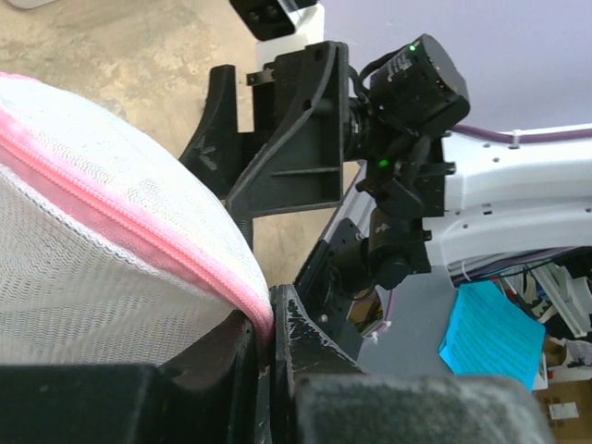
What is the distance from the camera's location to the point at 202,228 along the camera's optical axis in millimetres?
105

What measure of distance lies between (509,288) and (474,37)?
0.62m

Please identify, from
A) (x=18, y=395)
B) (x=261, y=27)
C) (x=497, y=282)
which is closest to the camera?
(x=18, y=395)

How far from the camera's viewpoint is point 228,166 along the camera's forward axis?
0.30 meters

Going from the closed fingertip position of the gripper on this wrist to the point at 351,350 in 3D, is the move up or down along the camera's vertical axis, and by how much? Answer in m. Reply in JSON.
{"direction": "down", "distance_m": 0.136}

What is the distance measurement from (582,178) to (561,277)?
3.521 feet

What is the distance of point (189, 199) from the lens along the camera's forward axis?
0.374 feet

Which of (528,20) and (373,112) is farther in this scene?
(528,20)

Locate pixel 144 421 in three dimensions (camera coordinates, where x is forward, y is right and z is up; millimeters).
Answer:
(33, -13, -17)

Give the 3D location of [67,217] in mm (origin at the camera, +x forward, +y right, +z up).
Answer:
(96, -56, 1)

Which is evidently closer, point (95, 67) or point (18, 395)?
point (18, 395)

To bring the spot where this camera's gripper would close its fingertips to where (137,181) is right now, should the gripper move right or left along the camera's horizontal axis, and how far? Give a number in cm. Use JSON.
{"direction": "left", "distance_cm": 3.3}

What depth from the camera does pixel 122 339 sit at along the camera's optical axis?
0.11m

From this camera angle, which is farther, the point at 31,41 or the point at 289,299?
the point at 31,41

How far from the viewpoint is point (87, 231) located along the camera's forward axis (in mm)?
97

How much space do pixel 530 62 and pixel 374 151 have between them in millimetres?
397

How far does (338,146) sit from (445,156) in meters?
0.15

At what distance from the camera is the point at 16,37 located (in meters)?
0.37

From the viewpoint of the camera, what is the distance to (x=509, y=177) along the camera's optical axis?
344 millimetres

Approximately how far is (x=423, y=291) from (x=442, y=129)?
0.46 meters

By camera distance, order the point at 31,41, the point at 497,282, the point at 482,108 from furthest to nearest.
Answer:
the point at 497,282 → the point at 482,108 → the point at 31,41

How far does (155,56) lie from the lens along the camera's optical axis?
48.2 cm

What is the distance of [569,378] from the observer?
7.329 ft

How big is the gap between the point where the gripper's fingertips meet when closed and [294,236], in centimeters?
38.1

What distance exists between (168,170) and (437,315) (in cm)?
68.7

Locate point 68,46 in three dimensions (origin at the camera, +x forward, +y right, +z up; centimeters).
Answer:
(40.2, -23.2, 17.9)

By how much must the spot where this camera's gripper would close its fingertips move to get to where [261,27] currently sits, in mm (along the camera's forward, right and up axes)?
(134, -16, 165)
